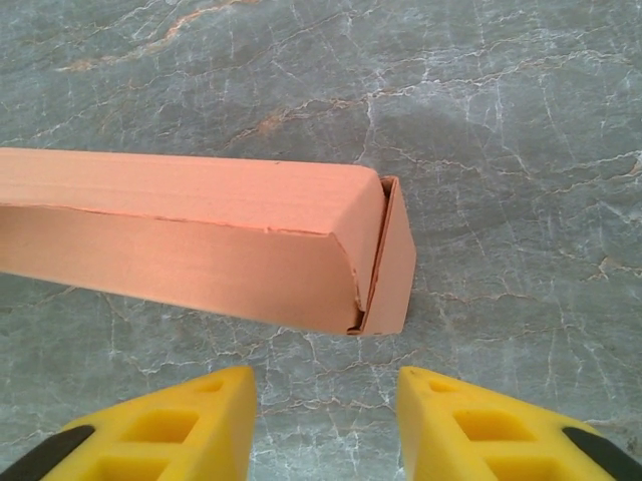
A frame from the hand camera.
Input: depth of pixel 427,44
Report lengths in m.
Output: 0.230 m
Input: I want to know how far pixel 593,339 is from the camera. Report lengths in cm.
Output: 17.6 cm
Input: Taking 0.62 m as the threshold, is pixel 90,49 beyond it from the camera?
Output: no
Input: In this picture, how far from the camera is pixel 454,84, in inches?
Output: 8.7 in
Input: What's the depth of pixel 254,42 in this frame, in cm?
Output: 25.9 cm
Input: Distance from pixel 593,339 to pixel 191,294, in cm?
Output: 17.6 cm
